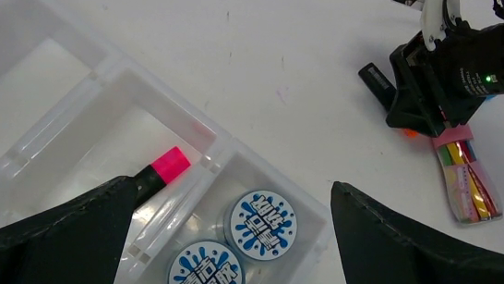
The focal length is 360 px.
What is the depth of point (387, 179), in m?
0.42
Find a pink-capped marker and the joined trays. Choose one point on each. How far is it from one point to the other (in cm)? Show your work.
Pink-capped marker: pixel (164, 167), depth ≈ 35.8 cm
Joined trays: pixel (108, 69), depth ≈ 31.2 cm
Gap across the image ≈ 9.5 cm
Depth gap = 35.8 - 31.2 = 4.6 cm
Straight-line distance = sqrt(gap across the image^2 + depth gap^2) = sqrt(9.5^2 + 4.6^2) = 10.6 cm
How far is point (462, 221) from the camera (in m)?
0.41
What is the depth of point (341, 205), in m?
0.13
